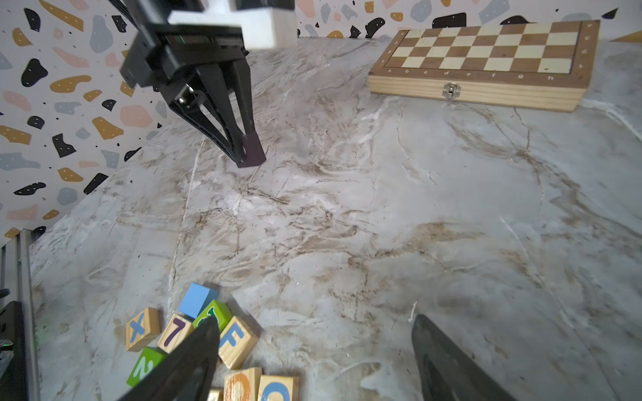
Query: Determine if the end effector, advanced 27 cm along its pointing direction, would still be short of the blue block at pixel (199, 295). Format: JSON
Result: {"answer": false}
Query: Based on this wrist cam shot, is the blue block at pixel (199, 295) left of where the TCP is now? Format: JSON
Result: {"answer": true}
